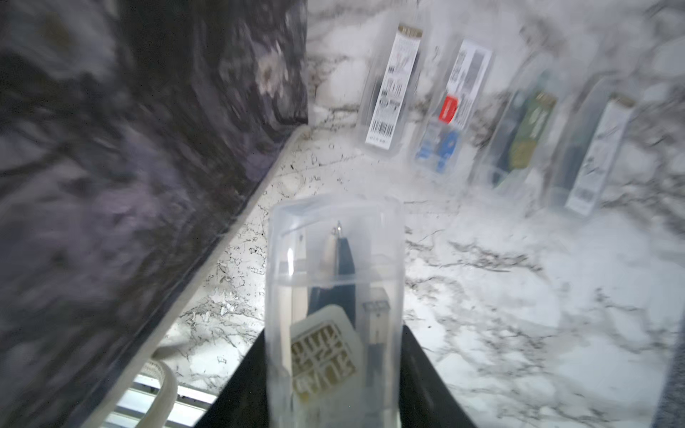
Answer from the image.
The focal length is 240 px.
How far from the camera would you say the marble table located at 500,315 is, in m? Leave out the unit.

0.257

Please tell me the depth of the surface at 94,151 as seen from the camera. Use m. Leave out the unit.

0.082

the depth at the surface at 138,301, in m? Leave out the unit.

0.098

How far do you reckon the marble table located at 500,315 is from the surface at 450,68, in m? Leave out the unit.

0.251

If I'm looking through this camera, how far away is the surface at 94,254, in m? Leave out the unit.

0.086

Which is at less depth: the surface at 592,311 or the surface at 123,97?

surface at 123,97

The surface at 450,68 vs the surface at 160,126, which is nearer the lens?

surface at 160,126

